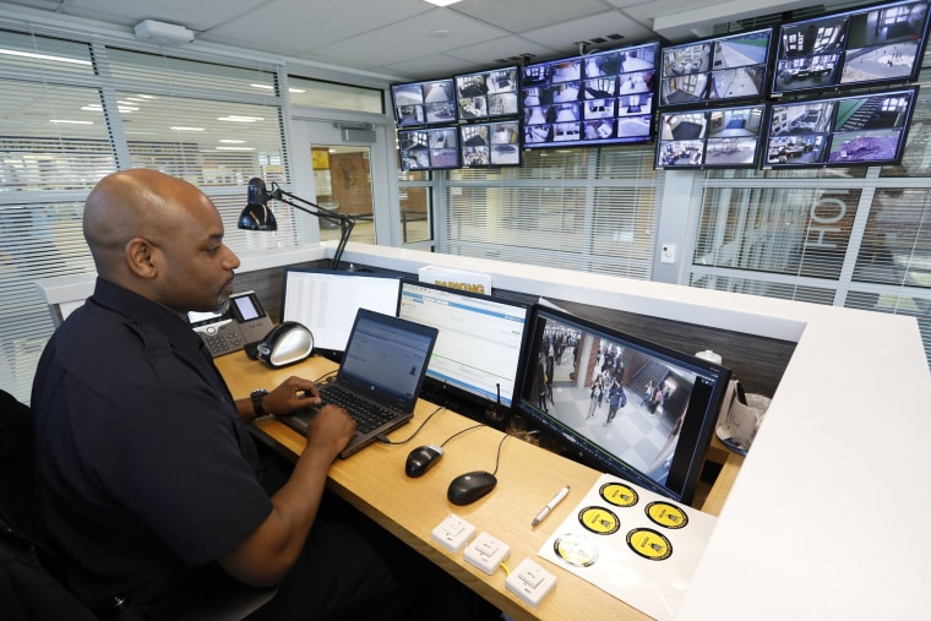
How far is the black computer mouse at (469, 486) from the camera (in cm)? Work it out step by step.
Edge pixels: (448, 500), (494, 474)
Physical span across the view ≈ 11.0 cm
Apparent span = √((494 - 448)² + (500 - 474)²) = 53 px
Focal length ≈ 440 px
Depth = focal length × physical span / apparent span = 440 × 11.0 / 53 = 91.3 cm
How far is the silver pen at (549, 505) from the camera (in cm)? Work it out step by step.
Edge pixels: (570, 486), (531, 527)
Physical span across the view ≈ 11.3 cm
Apparent span = √((570 - 531)² + (527 - 486)²) = 57 px
Depth = focal length × physical span / apparent span = 440 × 11.3 / 57 = 87.2 cm
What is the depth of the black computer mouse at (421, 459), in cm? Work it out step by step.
Edge pixels: (407, 476), (440, 447)
Physical span across the view ≈ 10.4 cm
Apparent span = √((440 - 407)² + (476 - 447)²) = 44 px
Depth = focal length × physical span / apparent span = 440 × 10.4 / 44 = 104.0 cm
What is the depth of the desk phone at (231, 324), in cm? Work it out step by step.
Edge pixels: (202, 339), (266, 311)
Physical span across the view ≈ 30.0 cm
Apparent span = √((266 - 202)² + (339 - 311)²) = 70 px
Depth = focal length × physical span / apparent span = 440 × 30.0 / 70 = 188.6 cm
